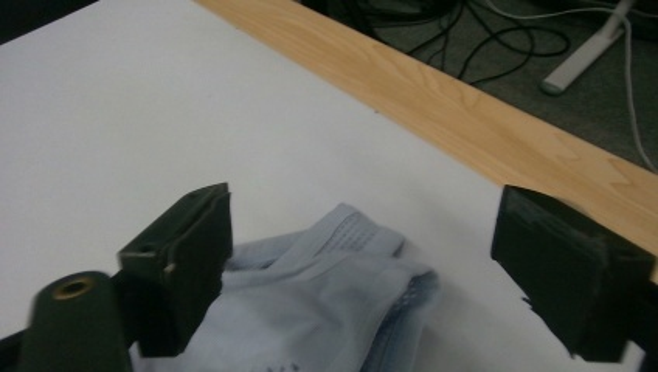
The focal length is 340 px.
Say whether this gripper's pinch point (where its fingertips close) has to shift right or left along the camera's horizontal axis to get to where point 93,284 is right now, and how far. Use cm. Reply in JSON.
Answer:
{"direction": "left", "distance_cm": 5.2}

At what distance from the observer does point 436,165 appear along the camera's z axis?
244 millimetres

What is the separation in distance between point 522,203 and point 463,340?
126 mm

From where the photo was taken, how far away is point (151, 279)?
63 millimetres

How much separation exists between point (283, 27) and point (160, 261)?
1.281 feet

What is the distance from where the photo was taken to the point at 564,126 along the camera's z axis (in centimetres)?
107.8

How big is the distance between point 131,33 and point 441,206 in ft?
1.276

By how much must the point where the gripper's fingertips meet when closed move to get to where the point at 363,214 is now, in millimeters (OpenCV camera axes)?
(13, 11, 94)

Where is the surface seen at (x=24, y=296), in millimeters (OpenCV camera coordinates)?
(-192, 70, 211)

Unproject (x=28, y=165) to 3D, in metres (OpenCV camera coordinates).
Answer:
(-0.249, -0.017, 0.278)

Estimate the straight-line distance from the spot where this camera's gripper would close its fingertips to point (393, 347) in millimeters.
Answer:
90

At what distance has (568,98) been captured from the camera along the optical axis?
114.5 cm

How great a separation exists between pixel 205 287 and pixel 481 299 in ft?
0.542

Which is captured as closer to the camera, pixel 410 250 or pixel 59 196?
pixel 410 250

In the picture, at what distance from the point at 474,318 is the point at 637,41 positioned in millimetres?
1685

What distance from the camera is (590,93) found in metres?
1.149

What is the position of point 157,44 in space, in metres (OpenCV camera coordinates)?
(-0.186, -0.154, 0.365)

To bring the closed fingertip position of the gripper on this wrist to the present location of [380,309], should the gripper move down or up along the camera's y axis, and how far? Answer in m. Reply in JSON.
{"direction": "down", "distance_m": 0.051}

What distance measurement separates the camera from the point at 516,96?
1.168 meters

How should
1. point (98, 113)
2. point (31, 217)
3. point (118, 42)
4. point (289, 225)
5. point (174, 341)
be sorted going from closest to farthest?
point (174, 341) < point (289, 225) < point (31, 217) < point (98, 113) < point (118, 42)

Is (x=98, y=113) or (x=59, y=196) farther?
(x=98, y=113)

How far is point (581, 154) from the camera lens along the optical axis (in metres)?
0.262

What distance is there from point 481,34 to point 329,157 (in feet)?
4.680

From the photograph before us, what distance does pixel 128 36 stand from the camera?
0.379 meters

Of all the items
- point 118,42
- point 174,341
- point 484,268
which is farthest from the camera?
point 118,42

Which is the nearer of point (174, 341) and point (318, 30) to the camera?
point (174, 341)

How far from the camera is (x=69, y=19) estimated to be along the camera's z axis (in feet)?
1.358
